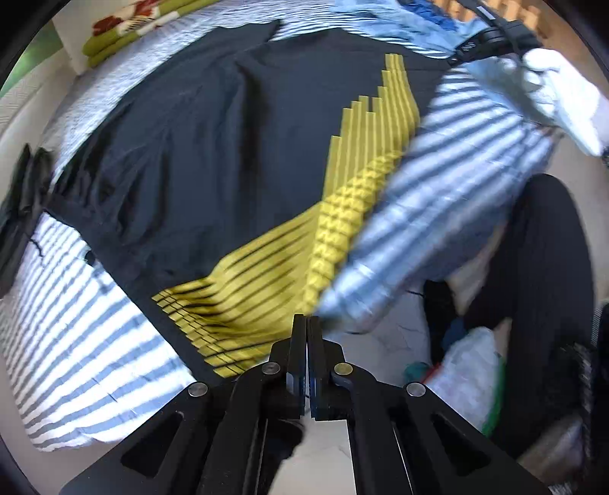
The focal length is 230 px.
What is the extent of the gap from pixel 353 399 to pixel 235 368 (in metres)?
0.09

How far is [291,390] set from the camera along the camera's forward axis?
0.228ft

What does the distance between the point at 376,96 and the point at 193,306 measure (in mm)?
273

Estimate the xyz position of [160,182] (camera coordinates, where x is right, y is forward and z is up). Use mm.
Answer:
(-138, 184, 73)

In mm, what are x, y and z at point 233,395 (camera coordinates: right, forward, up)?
(-22, 61, -41)

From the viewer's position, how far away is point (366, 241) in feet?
0.51

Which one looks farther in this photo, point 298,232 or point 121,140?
point 121,140

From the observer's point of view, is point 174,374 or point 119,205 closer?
point 174,374

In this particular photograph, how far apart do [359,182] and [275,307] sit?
0.363ft

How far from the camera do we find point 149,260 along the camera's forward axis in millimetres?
162

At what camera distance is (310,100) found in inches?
8.19

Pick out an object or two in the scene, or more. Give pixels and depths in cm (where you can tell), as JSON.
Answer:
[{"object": "blue-and-white striped bed", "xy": [76, 342]}, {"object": "plastic bag", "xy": [468, 365], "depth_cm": 21.5}]

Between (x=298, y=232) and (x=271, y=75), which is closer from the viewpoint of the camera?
(x=298, y=232)

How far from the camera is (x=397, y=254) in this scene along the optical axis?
0.15 meters

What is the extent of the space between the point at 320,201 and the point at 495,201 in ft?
0.55

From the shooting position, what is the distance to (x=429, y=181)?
17.1 centimetres

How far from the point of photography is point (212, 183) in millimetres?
179

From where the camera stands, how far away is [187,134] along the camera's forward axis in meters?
0.20
